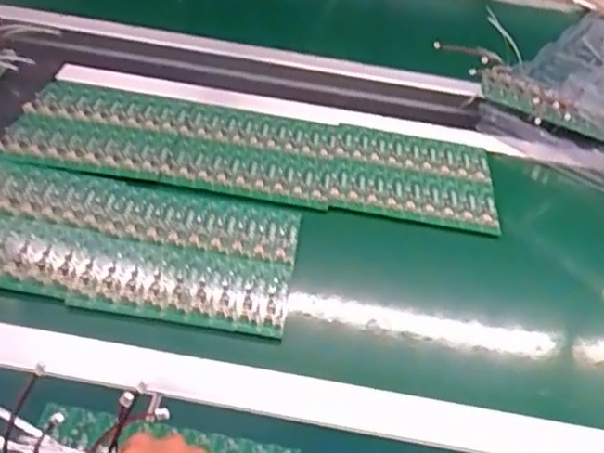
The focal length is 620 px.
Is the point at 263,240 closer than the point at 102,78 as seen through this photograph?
Yes

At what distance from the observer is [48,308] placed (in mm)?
552

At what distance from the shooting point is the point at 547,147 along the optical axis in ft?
2.745

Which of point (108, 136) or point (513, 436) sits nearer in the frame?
point (513, 436)

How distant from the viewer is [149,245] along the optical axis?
61.2 centimetres

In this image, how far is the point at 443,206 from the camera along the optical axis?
2.343ft

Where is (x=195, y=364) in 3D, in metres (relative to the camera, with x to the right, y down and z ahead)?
(-0.091, 0.118, 0.531)

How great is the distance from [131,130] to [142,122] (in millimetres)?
22

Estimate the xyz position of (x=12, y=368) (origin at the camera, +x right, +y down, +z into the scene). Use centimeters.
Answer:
(-23.6, 11.6, 50.5)

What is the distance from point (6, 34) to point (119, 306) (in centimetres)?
52.3

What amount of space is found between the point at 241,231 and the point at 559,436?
34.7cm

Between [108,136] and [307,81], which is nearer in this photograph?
[108,136]

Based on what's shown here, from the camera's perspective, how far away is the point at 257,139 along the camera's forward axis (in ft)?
2.514

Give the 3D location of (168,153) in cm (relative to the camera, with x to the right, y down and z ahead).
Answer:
(-15.3, -8.3, 71.1)

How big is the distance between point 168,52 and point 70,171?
1.068 ft

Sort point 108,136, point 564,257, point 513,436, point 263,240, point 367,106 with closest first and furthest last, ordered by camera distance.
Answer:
point 513,436 < point 263,240 < point 108,136 < point 564,257 < point 367,106

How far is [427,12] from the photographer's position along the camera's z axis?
52.92 inches

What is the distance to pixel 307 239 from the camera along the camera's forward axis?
2.426 feet

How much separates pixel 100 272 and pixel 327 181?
27.4cm

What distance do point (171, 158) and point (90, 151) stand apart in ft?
0.299

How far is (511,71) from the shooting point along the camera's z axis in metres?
0.885

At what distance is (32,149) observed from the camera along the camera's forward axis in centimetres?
70.2

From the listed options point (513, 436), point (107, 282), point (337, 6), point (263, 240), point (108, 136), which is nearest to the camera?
point (513, 436)
